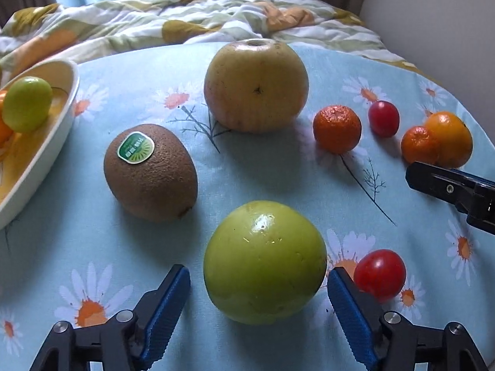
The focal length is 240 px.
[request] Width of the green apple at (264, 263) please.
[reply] 0.046 m
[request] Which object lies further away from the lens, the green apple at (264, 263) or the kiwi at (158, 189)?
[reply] The kiwi
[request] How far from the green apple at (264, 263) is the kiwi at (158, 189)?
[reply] 0.065 m
